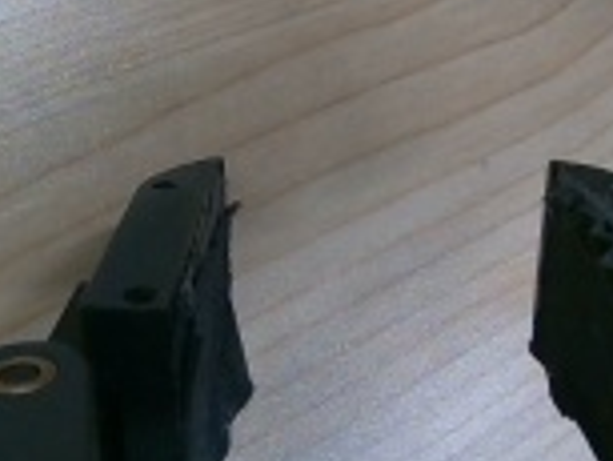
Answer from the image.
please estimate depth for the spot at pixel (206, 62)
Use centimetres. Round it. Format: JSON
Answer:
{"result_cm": 12}
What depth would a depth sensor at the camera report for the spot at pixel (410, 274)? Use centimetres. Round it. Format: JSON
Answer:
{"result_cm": 14}
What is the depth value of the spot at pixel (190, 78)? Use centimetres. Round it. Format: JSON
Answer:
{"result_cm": 12}
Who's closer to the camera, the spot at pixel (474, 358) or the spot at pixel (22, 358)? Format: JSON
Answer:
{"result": "spot at pixel (22, 358)"}
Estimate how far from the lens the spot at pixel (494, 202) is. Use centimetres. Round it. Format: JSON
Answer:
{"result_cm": 14}
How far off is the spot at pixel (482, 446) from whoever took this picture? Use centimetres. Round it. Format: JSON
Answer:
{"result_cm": 15}
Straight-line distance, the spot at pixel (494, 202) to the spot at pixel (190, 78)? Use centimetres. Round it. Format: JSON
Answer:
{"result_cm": 5}
